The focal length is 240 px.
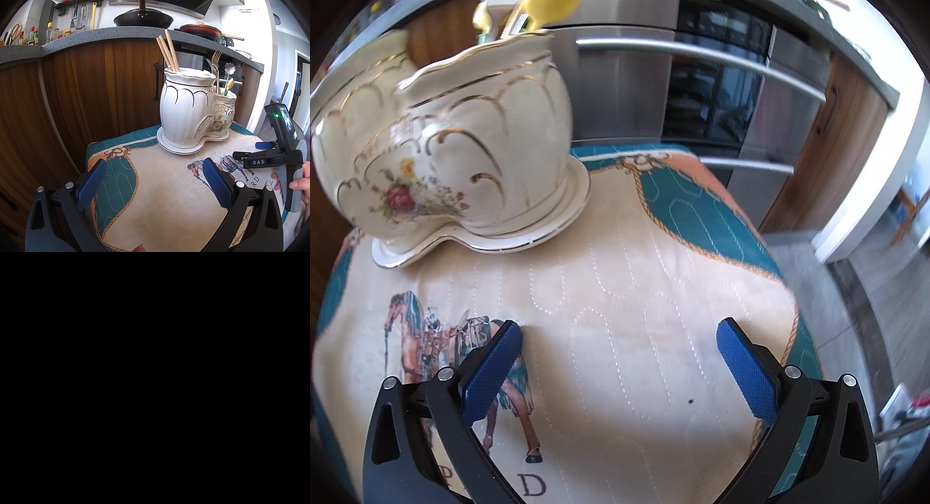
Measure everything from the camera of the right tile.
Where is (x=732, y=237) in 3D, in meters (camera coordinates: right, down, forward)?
(0.071, -0.013, 0.139)

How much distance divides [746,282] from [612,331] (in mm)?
79

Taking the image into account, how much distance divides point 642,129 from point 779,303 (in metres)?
0.39

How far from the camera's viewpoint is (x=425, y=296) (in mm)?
112

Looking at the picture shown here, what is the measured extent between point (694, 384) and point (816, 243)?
116.5cm

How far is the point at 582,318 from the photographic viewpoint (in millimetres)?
112

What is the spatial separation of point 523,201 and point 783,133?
58.1cm

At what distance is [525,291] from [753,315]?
124 mm

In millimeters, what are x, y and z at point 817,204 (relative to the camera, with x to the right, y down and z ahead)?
(715, -195, 632)

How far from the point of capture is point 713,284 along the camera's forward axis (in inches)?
4.82

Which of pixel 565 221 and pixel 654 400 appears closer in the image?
pixel 654 400

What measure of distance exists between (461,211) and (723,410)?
0.511 ft

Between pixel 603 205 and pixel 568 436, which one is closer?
pixel 568 436

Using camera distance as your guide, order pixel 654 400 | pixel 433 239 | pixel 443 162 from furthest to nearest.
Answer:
pixel 433 239
pixel 654 400
pixel 443 162

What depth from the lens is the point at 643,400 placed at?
0.09m

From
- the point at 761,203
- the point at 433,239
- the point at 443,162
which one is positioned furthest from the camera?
the point at 761,203

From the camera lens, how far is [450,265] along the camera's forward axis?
12.5cm

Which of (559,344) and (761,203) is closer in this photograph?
(559,344)

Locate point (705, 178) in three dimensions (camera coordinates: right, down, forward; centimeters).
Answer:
(7.0, -6.5, 18.0)

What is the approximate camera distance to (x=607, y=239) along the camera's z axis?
0.456ft

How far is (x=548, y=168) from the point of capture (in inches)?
4.08

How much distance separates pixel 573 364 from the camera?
101mm

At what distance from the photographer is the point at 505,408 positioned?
88mm
